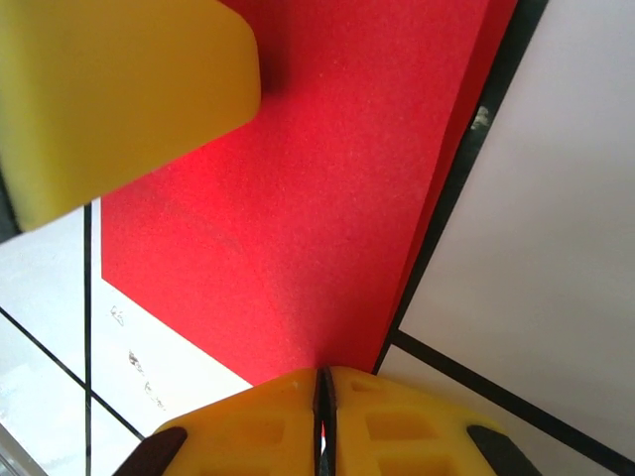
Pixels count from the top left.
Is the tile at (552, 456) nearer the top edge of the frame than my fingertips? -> No.
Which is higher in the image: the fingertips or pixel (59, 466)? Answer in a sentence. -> The fingertips are higher in the image.
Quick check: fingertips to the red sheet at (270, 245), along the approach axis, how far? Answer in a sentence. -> Depth-wise, along the approach, the red sheet at (270, 245) lies in front of the fingers by 11 mm.
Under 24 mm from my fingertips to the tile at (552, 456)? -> no
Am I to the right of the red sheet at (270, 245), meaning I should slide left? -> yes
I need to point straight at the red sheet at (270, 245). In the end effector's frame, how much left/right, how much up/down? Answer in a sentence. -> To line the gripper up with the red sheet at (270, 245) in its own frame, it should move 13 mm left and 32 mm up.
